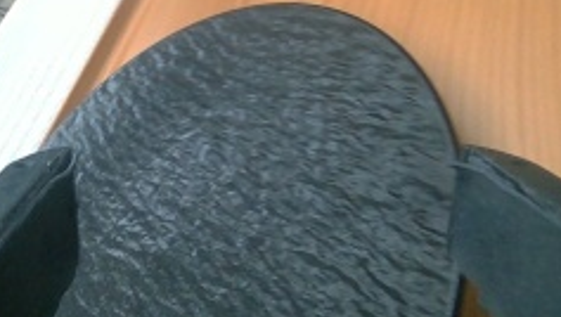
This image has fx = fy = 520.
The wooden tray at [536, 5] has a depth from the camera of 0.171 m.
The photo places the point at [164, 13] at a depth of 0.303 m.
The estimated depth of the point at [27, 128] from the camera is 0.326 m.
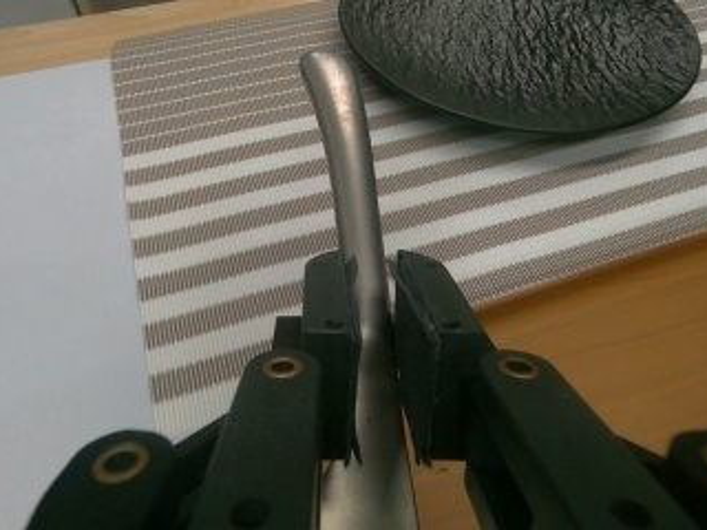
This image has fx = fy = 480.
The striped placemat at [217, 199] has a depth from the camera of 0.228 m.
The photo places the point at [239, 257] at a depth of 0.210 m.
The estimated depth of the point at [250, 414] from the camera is 0.060 m.
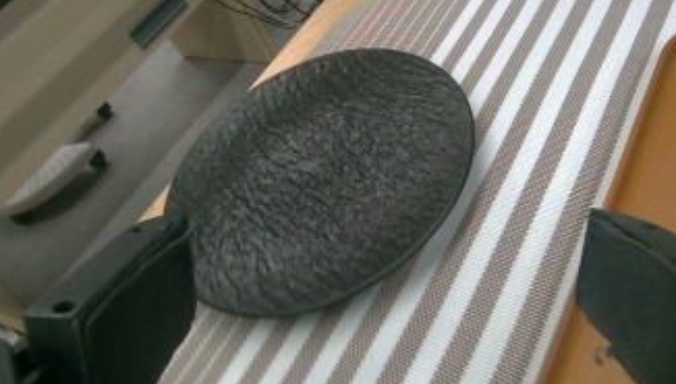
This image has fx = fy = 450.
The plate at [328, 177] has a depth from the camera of 0.286 m.
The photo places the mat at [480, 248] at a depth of 0.226 m.
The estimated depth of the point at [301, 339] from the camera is 0.233 m.
